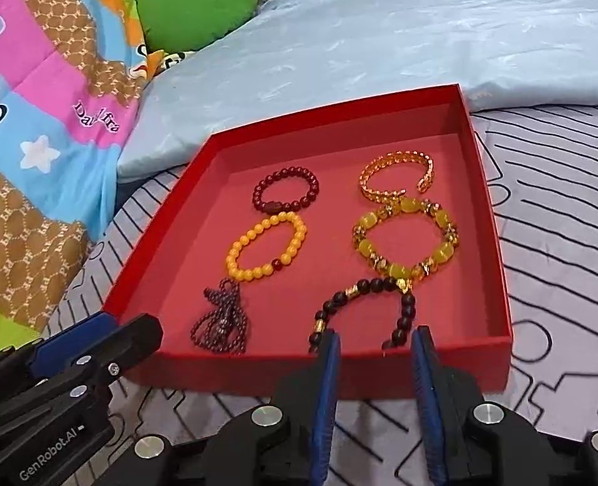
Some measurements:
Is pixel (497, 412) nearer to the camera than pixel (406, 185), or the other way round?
pixel (497, 412)
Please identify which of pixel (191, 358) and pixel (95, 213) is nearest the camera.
pixel (191, 358)
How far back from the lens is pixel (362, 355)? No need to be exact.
6 inches
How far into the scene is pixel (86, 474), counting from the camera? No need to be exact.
8 inches
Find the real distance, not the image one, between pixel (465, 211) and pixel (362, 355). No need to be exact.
6 inches
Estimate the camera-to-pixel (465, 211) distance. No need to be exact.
10 inches
